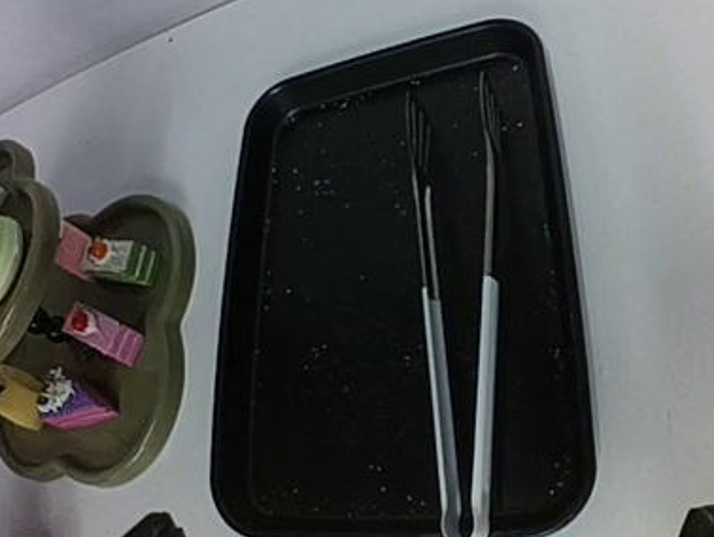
Distance of the surface at (x=61, y=513) relative to the surface at (x=148, y=416)?
=> The distance is about 136 mm.
Distance of the surface at (x=697, y=373) relative to the surface at (x=692, y=477)?
=> The distance is about 57 mm.
Distance of the surface at (x=713, y=309) relative to the surface at (x=709, y=55)?
=> The distance is about 177 mm.
At what distance from the camera does the surface at (x=692, y=477) appear?
=> It's about 296 mm away.
Which is farther away in this picture, the surface at (x=148, y=416) or the surface at (x=709, y=55)?
=> The surface at (x=148, y=416).
Compute the depth of the surface at (x=697, y=373) in camera coordinates.
=> 313 mm, roughly.
